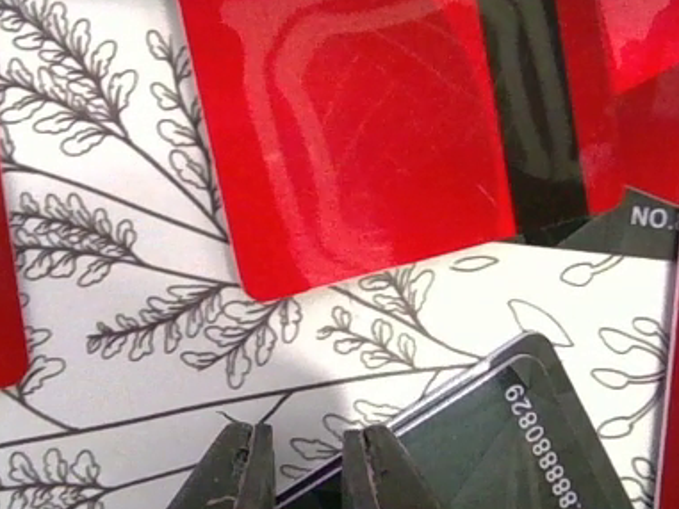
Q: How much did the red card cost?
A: Can't tell from the photo.
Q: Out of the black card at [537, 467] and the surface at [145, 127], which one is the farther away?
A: the black card at [537, 467]
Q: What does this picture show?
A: It shows several red and black cards lying on a white surface printed with dark leafy branches, with dark gripper tips at the bottom edge.
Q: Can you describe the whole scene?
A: Shiny red and dark cards are scattered over a white surface decorated with line drawings of leaves and branches. A dark card with a printed number lies near the bottom, close to the two dark tips of a gripper. More red items are partly visible at the left and right edges.
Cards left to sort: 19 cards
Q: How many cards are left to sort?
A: There are 19 cards left to sort.
